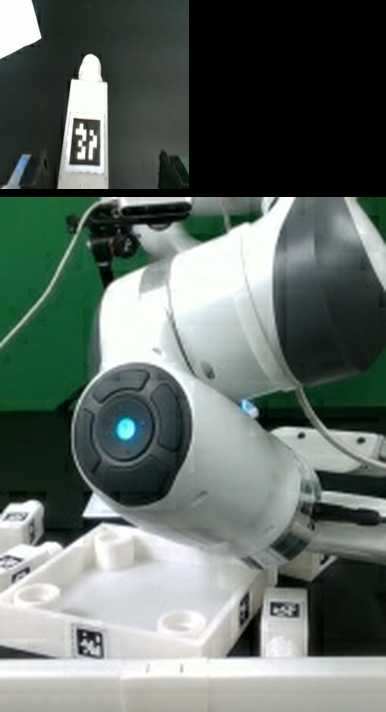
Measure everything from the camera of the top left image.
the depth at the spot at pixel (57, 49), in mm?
170 mm.
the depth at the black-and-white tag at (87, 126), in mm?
94 mm.
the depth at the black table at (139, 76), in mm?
156 mm.
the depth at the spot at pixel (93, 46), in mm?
173 mm.
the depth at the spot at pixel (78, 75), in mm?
154 mm.
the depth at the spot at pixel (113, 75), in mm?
155 mm.
